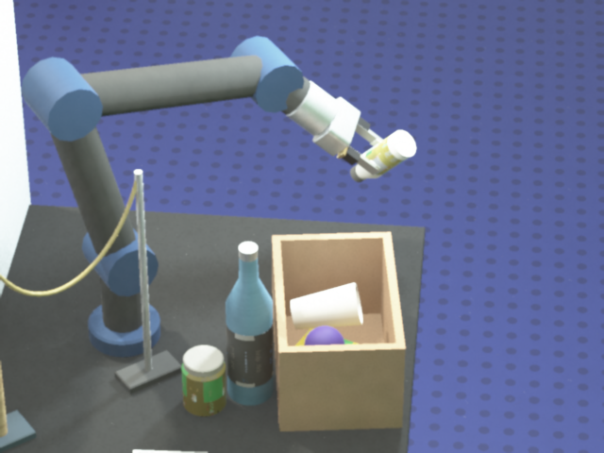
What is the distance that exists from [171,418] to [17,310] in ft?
1.288

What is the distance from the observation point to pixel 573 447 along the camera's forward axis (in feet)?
15.235

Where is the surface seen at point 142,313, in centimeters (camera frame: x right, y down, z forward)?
(-26.2, 14.3, 372.6)

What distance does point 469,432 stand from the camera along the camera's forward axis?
4.679 metres

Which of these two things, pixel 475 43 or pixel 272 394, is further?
pixel 475 43

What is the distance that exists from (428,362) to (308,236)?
108.3 cm

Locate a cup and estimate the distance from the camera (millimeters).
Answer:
(327, 309), 3747 millimeters

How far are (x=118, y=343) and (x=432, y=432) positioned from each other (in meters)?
1.053

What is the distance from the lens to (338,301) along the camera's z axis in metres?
3.745

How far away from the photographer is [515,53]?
5.796m

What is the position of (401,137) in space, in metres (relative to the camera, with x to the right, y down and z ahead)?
(0.171, -0.154, 3.925)

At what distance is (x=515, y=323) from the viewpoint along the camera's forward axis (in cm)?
495.5

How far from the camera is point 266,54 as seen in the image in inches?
151.46

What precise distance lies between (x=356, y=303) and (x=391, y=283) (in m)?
0.066

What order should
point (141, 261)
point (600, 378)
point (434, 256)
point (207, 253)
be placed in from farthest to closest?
1. point (434, 256)
2. point (600, 378)
3. point (207, 253)
4. point (141, 261)

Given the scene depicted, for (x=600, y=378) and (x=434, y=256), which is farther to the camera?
(x=434, y=256)

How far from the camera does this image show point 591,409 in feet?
15.539

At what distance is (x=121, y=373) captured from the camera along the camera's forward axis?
3.793 metres
